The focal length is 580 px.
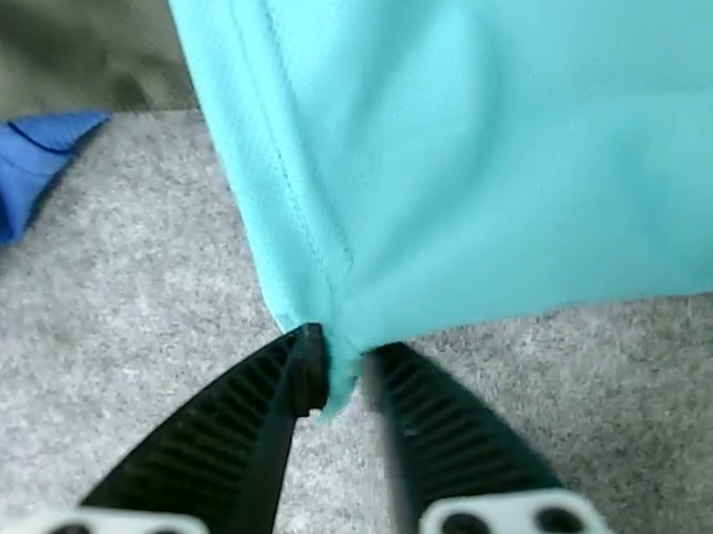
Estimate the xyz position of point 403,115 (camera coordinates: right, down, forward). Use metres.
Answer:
(0.011, -0.036, 0.138)

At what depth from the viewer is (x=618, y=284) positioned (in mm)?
148

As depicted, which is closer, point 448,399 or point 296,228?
point 448,399

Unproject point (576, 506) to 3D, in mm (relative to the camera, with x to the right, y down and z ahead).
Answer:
(29, 31, 78)

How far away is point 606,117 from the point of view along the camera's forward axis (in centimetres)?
13.8

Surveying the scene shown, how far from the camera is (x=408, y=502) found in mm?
81

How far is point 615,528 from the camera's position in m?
0.175

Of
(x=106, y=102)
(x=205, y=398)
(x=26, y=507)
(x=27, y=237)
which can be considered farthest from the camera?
(x=26, y=507)

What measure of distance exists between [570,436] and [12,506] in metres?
0.172

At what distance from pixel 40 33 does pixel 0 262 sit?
67 mm

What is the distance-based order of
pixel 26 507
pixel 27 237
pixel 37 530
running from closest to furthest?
1. pixel 37 530
2. pixel 27 237
3. pixel 26 507

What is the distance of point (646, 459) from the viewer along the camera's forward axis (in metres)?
0.169

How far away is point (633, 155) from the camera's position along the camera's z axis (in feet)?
0.457

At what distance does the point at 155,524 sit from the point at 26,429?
0.125 m

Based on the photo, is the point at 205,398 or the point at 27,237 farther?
the point at 27,237

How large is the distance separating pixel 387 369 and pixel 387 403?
0.038 feet

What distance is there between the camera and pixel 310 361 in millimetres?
119

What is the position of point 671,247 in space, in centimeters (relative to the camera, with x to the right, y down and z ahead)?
(7.8, -0.5, 14.5)

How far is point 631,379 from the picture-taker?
162mm

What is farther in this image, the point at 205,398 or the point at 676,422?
the point at 676,422

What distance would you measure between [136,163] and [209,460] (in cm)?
8.7

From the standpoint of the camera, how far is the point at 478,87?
0.136m

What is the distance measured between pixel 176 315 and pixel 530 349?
9.8cm
